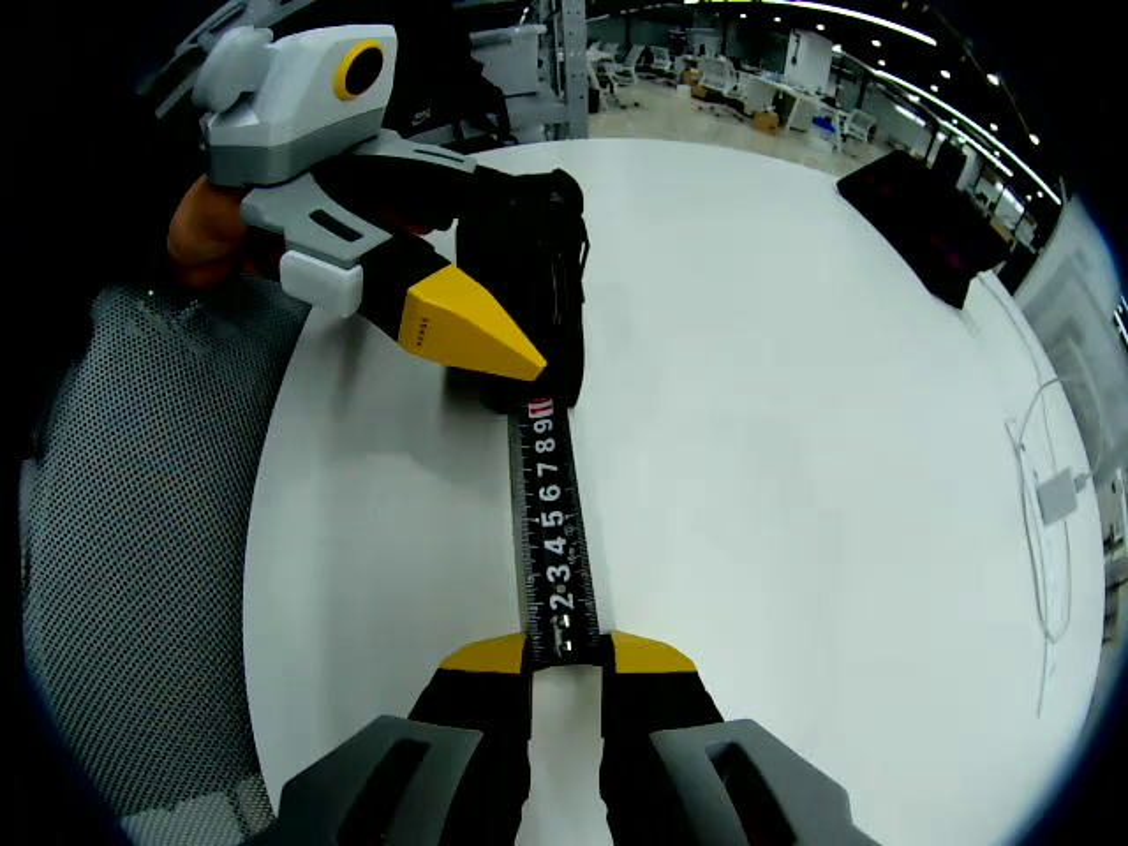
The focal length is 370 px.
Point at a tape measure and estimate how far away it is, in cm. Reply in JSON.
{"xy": [561, 621], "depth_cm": 10.7}
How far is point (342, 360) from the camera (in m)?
0.183
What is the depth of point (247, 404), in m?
0.180
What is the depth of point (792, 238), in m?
0.216
